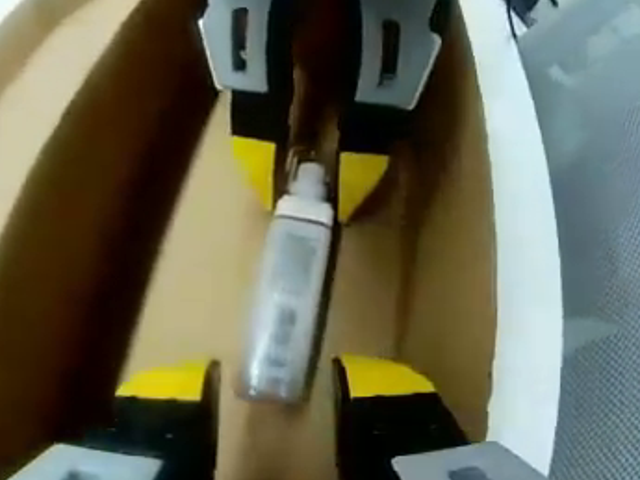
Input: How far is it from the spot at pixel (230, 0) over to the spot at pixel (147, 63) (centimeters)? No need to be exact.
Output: ~6 cm
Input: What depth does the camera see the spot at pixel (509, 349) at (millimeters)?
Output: ~199 mm
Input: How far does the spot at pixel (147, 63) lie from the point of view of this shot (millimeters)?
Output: ~156 mm
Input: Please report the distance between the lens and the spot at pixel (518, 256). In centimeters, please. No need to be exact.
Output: ~22 cm
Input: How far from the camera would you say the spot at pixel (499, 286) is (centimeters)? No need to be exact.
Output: ~21 cm
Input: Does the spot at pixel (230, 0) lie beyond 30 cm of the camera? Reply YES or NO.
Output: NO
